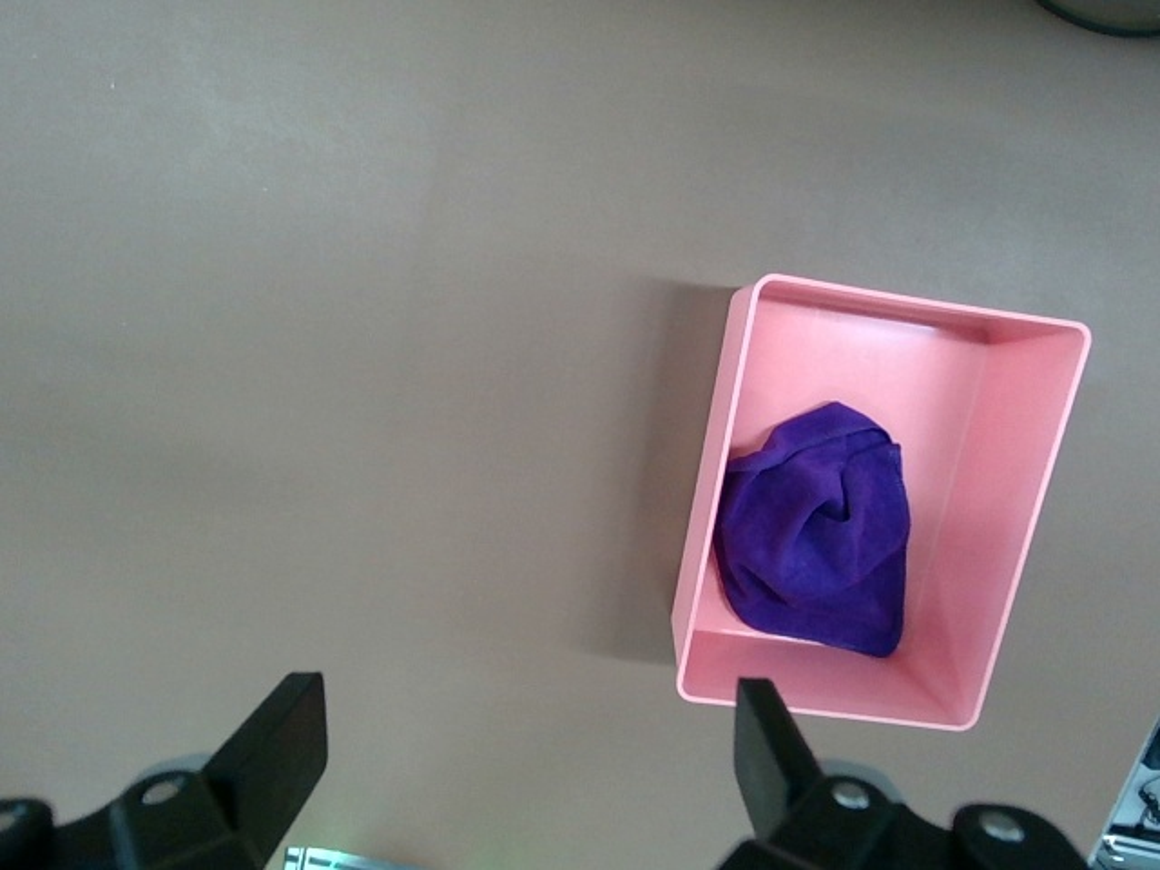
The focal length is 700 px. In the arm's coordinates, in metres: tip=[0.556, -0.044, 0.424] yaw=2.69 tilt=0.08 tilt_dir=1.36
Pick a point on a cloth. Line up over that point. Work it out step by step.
Cloth: pixel (820, 526)
Spot straight below the gripper: (556, 413)
Gap right in the picture ≈ 0.210 m
Gap up in the picture ≈ -0.090 m
Picture right, in the arm's axes = (cos(yaw), sin(yaw)) = (cos(2.69), sin(2.69)) = (-0.900, 0.436)
Picture up, in the arm's axes = (-sin(yaw), cos(yaw)) = (-0.436, -0.900)
Move = gap right * picture right + gap up * picture up = 0.210 * (-0.900, 0.436) + (-0.090) * (-0.436, -0.900) = (-0.150, 0.173) m
Goal = tip + move = (0.556, -0.044) + (-0.150, 0.173) = (0.406, 0.129) m
Distance to move = sqrt((-0.150)^2 + 0.173^2) = 0.229 m
Lined up before moving (within 0.02 m)? 0.229 >= 0.02, so no
